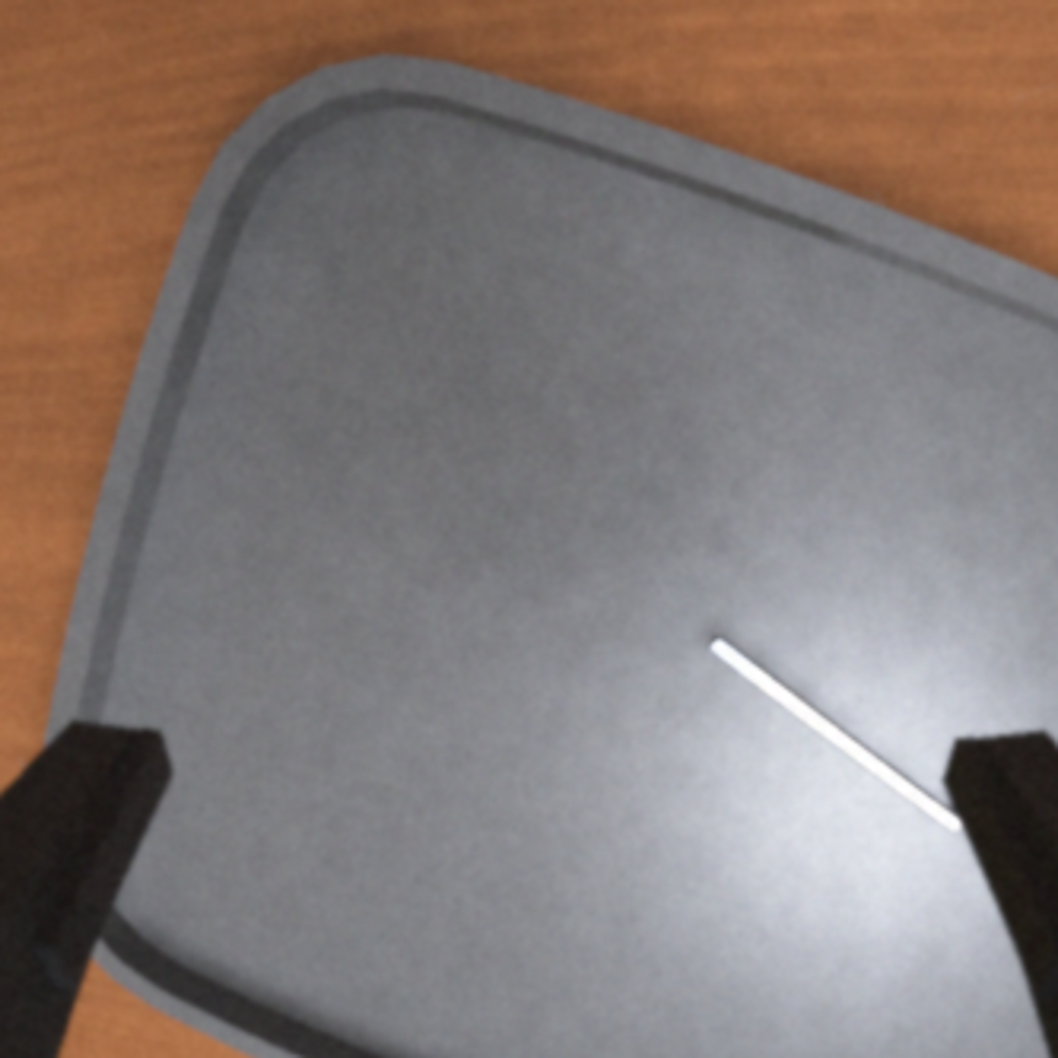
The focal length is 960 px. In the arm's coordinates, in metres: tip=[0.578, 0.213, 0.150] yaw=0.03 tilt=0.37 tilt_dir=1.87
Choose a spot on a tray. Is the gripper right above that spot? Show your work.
Tray: pixel (541, 560)
Spot straight below the gripper: (611, 581)
Offset right in the image: about -0.014 m
Offset up in the image: about 0.003 m
Image right, in the arm's axes = (cos(yaw), sin(yaw)) = (cos(0.03), sin(0.03)) = (1.000, 0.030)
Image up, in the arm's axes = (-sin(yaw), cos(yaw)) = (-0.030, 1.000)
Move = offset right * image right + offset up * image up = -0.014 * (1.000, 0.030) + 0.003 * (-0.030, 1.000) = (-0.014, 0.003) m
Target = tip + move = (0.578, 0.213) + (-0.014, 0.003) = (0.564, 0.216) m
Length of the move = sqrt((-0.014)^2 + 0.003^2) = 0.014 m
Lined up (within 0.02 m)? 0.014 < 0.02, so yes
